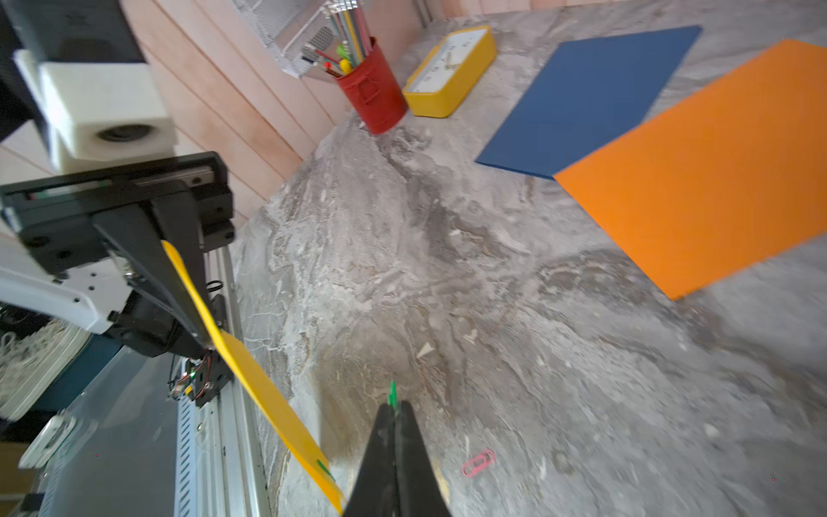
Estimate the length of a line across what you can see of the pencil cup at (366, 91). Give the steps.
Physical size ≈ 8.6 cm
Edges: (350, 102), (393, 75)
Size in pixels = √((393 - 350)² + (102 - 75)²) = 51 px
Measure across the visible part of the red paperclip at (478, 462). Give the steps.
Physical size ≈ 2.9 cm
Edges: (463, 473), (494, 453)
Size in pixels = √((494 - 463)² + (473 - 453)²) = 37 px
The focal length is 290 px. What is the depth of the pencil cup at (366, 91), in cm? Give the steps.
Depth = focal length · physical size / size in pixels = 290 · 8.6 / 51 = 48.9 cm
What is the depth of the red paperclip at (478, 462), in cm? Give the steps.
Depth = focal length · physical size / size in pixels = 290 · 2.9 / 37 = 22.7 cm
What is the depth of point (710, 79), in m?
0.28
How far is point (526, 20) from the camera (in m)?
0.49
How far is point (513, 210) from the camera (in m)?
0.32
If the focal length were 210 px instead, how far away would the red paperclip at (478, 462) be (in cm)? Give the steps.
Depth = focal length · physical size / size in pixels = 210 · 2.9 / 37 = 16.5 cm
